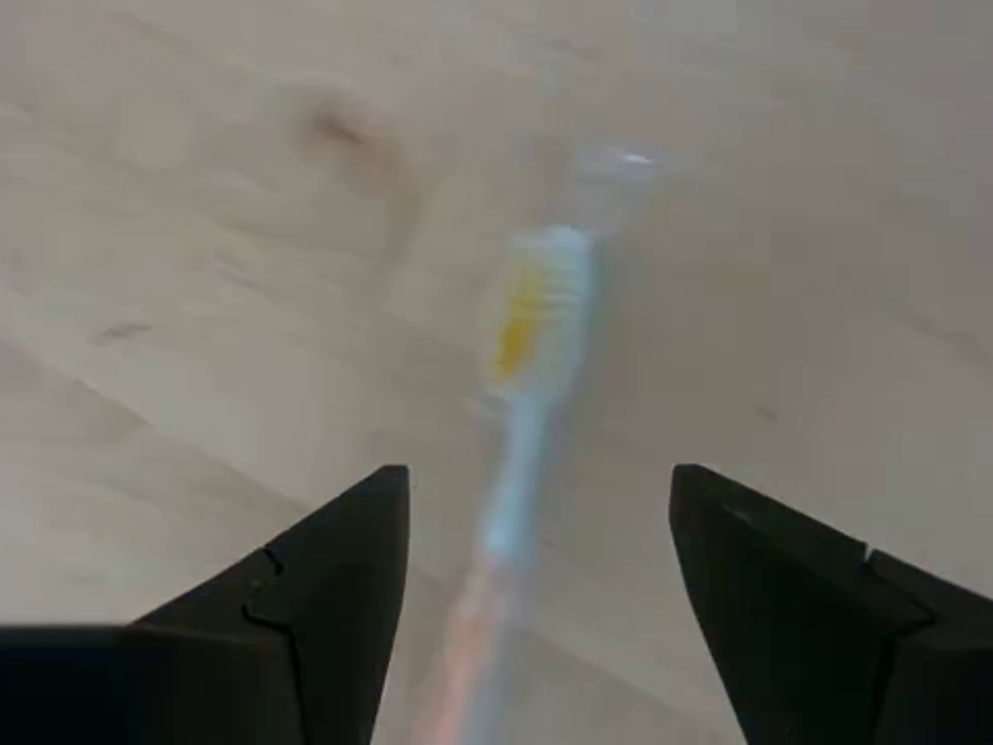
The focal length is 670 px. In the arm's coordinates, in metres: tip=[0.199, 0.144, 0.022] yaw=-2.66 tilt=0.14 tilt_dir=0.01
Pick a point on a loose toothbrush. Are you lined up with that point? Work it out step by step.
Loose toothbrush: at (514, 423)
Spot straight below the gripper: (545, 411)
Offset right in the image ≈ -0.006 m
Offset up in the image ≈ -0.003 m
Image right, in the arm's axes = (cos(yaw), sin(yaw)) = (cos(-2.66), sin(-2.66)) = (-0.886, -0.463)
Image up, in the arm's axes = (-sin(yaw), cos(yaw)) = (0.463, -0.886)
Move = offset right × image right + offset up × image up = -0.006 × (-0.886, -0.463) + (-0.003) × (0.463, -0.886) = (0.004, 0.005) m
New position = tip + move = (0.199, 0.144) + (0.004, 0.005) = (0.203, 0.149) m
Length of the move = √(0.004² + 0.005²) = 0.006 m
Lined up (within 0.02 m)? 0.006 < 0.02, so yes
